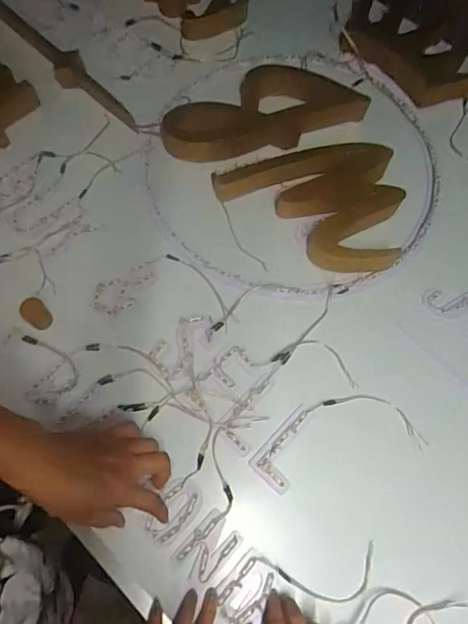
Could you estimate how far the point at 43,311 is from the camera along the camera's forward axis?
24.06 inches

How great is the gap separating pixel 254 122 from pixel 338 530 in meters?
0.622

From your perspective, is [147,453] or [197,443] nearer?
[147,453]

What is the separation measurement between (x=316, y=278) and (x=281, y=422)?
22.6 cm

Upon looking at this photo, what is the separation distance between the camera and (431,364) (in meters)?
0.636

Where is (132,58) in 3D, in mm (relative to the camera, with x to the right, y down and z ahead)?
(-194, -480, 856)

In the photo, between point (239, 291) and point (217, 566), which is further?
point (239, 291)

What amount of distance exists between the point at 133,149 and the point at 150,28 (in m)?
0.289

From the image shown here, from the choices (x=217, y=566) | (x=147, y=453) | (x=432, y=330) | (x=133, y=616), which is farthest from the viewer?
(x=133, y=616)

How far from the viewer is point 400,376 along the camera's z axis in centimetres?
63.0

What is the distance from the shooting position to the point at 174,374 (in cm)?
60.5

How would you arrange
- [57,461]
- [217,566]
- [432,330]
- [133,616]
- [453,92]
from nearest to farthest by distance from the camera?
[57,461], [217,566], [432,330], [453,92], [133,616]

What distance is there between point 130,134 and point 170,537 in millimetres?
643

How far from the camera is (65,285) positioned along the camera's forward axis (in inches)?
25.33

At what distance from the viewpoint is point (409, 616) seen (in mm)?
506

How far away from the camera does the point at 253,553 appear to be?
0.523 metres

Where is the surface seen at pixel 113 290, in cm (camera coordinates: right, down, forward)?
(-17.9, -3.1, 64.7)

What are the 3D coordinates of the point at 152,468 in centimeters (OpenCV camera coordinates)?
(-8.6, 16.6, 45.6)

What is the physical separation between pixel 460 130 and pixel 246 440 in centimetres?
65.9

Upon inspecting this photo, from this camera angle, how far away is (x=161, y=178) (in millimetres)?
725

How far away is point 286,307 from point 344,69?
495 millimetres

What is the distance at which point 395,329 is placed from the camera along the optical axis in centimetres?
65.3

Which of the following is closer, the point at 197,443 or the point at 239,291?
the point at 197,443
